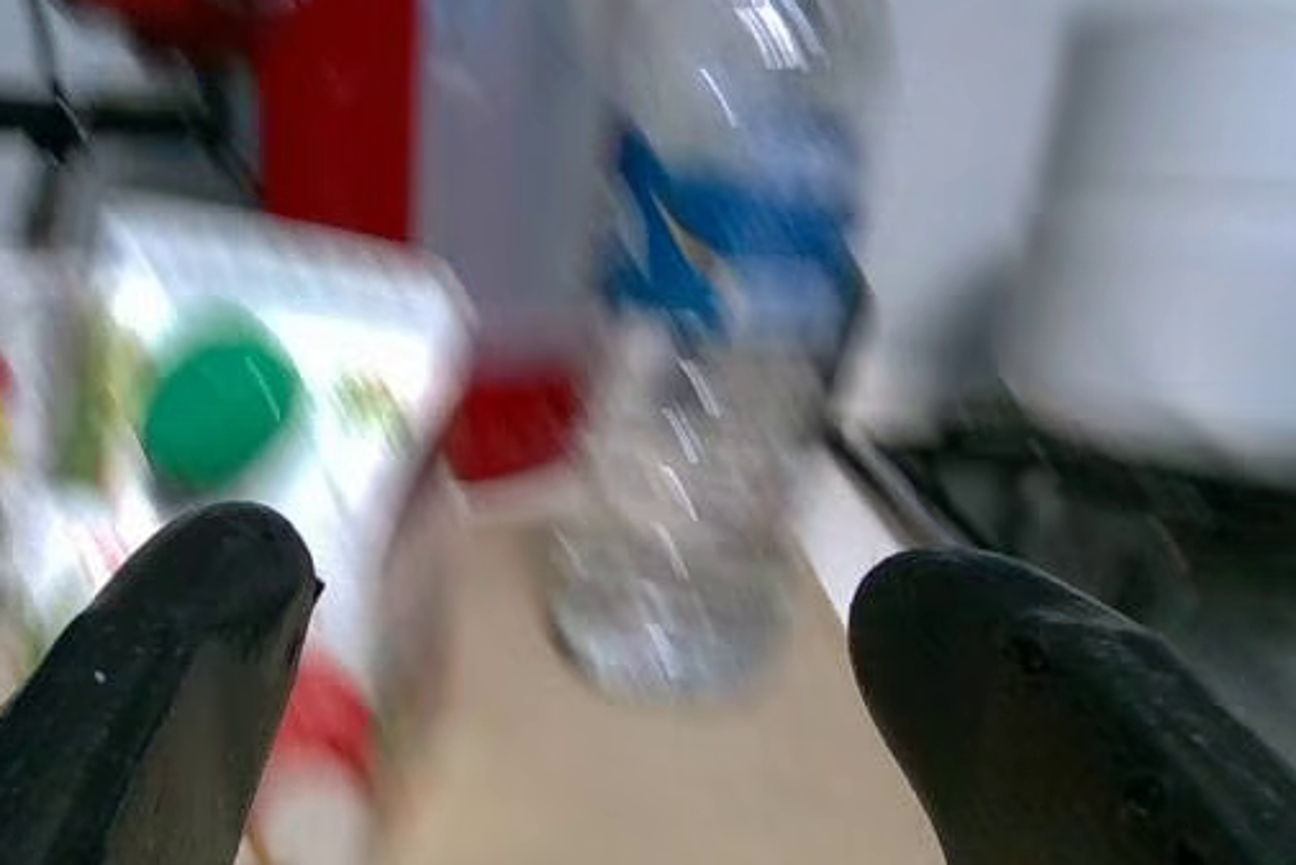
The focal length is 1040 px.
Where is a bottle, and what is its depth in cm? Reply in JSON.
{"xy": [758, 37], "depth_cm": 21.1}
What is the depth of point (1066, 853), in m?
0.069
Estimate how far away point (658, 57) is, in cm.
22.0
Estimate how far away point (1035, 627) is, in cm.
7.5
